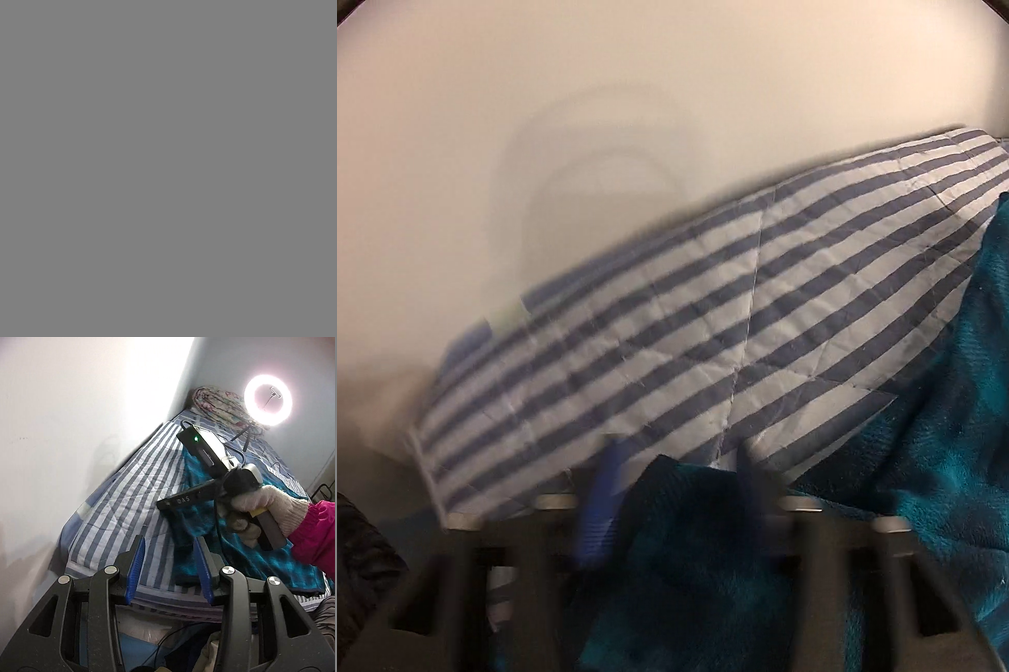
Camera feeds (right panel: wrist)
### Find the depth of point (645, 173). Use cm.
Looks like 16.2cm.

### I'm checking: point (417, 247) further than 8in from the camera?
No

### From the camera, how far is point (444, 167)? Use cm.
The depth is 10.4cm.

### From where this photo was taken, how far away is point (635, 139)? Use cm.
About 14.2cm.

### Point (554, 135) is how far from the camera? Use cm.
Maybe 12.1cm.

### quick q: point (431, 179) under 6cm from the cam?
No

